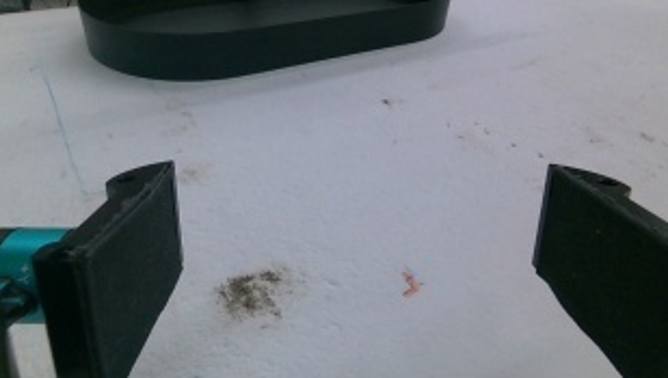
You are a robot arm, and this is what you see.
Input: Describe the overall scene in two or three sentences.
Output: Two black gripper jaws are open over a white surface marked with dark smudges, specks and a small orange-red mark. A dark object with a rounded base sits at the top of the view. Part of something teal shows at the left edge.
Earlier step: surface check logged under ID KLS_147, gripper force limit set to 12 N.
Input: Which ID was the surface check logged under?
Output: The surface check was logged under KLS_147.
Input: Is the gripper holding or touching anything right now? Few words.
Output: Nothing, jaws are open and empty
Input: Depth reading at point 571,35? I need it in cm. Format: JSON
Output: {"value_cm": 40.3}
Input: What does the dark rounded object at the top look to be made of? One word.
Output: Plastic
